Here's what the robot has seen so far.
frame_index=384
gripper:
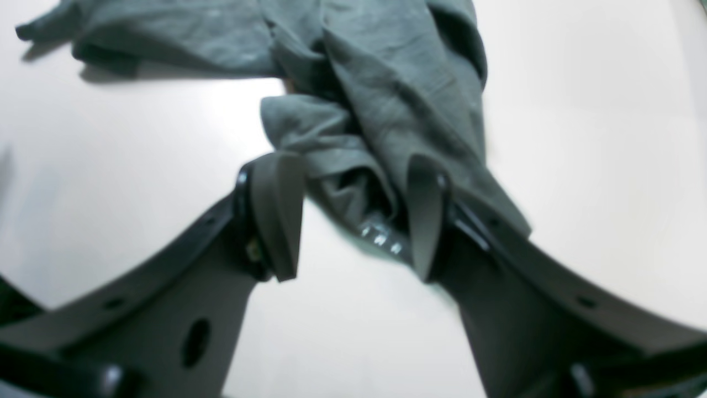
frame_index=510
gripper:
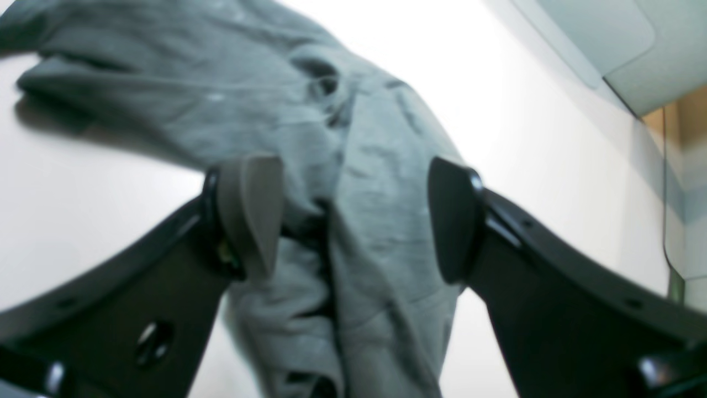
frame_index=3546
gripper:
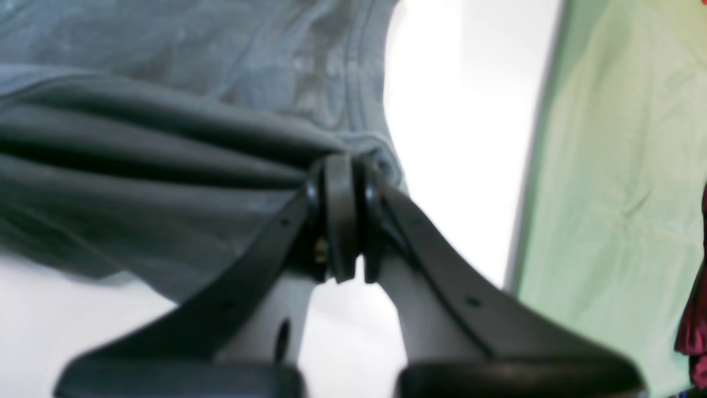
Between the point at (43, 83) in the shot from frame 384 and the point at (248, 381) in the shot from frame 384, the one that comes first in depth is the point at (248, 381) in the shot from frame 384.
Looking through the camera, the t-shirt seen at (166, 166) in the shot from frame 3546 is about 15.9cm away.
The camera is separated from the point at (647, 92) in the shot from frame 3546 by 32.1cm.
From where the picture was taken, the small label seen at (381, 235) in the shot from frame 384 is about 22.0cm away.
